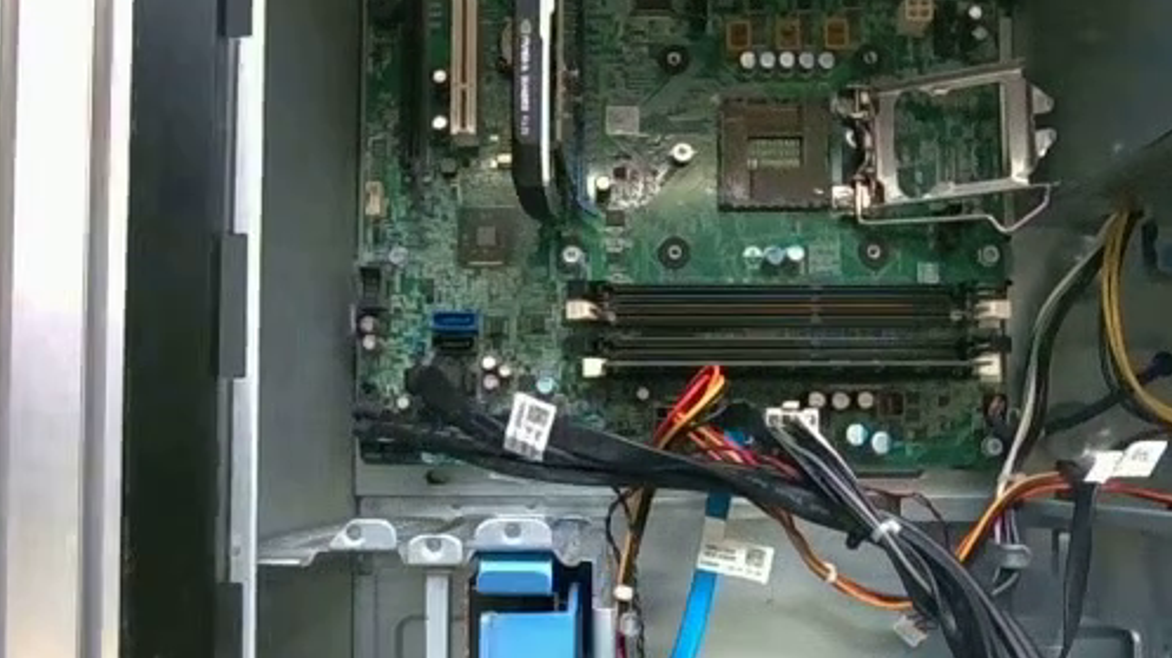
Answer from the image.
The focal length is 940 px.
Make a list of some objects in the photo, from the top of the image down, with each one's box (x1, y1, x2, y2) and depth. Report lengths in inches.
metal CPU socket bracket: [837, 61, 1054, 219]; 13.8 in
black cable bundle: [356, 366, 840, 528]; 11.8 in
yellow cable: [691, 427, 910, 611]; 13.5 in
blue plastic latch: [476, 552, 554, 597]; 8.1 in

